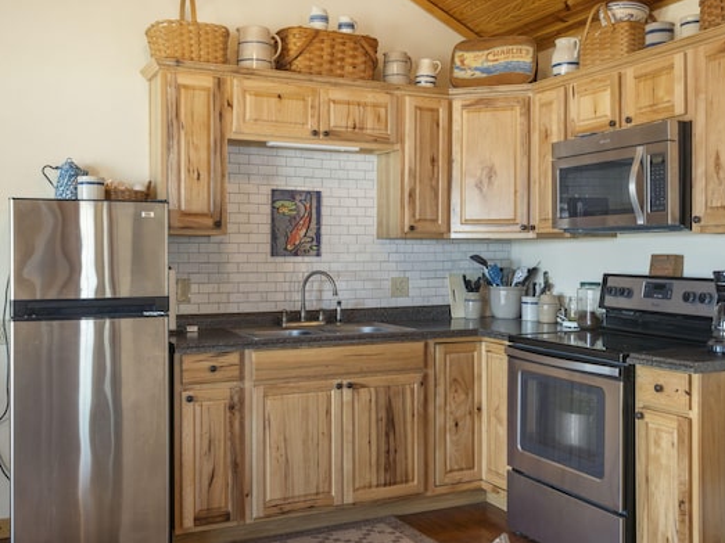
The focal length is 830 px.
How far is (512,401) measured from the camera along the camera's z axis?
3.72 metres

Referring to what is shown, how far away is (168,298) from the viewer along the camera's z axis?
3403 millimetres

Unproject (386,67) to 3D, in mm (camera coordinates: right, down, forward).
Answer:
(123, -1067, 4299)

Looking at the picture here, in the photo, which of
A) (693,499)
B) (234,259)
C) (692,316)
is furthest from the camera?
(234,259)

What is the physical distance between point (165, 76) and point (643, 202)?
2.15 m

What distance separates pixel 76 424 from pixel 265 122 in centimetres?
159

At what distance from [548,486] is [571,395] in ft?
1.44

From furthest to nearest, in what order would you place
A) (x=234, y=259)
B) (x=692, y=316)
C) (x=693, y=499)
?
(x=234, y=259) > (x=692, y=316) > (x=693, y=499)

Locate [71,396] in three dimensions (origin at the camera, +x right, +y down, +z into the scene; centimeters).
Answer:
(-113, 49, 325)

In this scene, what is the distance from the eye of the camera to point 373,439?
3.87 metres

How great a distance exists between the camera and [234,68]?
3.84 metres

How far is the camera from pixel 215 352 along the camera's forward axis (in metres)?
3.57

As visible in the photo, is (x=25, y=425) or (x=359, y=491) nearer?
(x=25, y=425)

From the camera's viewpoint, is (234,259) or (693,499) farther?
(234,259)

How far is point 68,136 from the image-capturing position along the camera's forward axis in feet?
12.7

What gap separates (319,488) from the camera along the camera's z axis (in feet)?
12.4

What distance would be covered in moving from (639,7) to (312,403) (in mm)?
2306

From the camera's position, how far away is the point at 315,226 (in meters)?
4.37

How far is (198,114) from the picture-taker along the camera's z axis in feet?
12.4

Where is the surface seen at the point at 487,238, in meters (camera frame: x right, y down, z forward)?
(0.66, -0.17, 4.37)

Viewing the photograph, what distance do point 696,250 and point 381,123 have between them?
162 cm

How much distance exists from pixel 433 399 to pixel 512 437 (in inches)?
17.4

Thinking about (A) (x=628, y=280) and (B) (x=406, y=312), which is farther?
(B) (x=406, y=312)
